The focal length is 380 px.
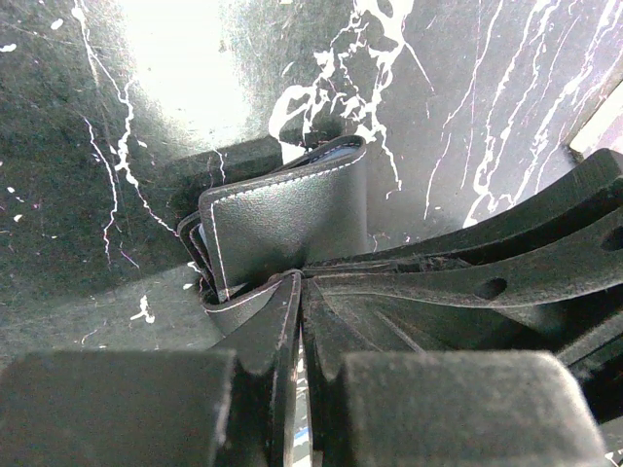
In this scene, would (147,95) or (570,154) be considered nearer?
(147,95)

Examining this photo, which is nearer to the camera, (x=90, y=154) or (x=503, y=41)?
(x=90, y=154)

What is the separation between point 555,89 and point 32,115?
0.26 m

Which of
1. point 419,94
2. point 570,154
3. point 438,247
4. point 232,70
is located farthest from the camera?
point 570,154

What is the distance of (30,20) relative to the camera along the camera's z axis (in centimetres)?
8.7

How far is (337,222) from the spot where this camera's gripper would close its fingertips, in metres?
0.03

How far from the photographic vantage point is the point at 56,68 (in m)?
0.10

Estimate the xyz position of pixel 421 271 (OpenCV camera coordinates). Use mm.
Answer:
(40, 12, 131)

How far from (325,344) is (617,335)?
0.245 feet

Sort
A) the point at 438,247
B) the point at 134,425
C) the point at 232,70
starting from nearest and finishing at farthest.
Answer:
the point at 134,425 < the point at 232,70 < the point at 438,247

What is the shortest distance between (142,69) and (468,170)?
0.606 ft

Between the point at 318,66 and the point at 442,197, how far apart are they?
0.12 m

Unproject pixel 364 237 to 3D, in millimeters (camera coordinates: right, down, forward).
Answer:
(27, 1, 171)

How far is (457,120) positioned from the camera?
190 millimetres

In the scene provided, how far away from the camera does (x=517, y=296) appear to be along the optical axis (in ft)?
0.34

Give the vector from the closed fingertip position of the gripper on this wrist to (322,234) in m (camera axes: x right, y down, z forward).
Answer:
(0.009, -0.019, 0.001)

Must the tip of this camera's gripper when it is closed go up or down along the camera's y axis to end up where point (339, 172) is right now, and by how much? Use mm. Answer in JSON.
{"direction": "up", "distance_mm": 42}

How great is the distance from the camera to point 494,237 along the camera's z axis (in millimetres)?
128

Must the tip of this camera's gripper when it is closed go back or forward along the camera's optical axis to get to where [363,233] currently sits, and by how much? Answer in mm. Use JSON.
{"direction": "forward", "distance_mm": 19}

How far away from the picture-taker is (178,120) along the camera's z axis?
0.12 meters

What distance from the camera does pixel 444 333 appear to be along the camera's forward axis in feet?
0.44

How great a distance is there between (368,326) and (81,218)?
0.10 m

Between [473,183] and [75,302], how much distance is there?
21.8 cm

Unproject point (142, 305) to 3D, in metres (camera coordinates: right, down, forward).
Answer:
(-0.065, 0.028, 0.152)

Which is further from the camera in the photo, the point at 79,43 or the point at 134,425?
the point at 79,43

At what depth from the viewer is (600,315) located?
0.10 m

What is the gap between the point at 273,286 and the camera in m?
0.15
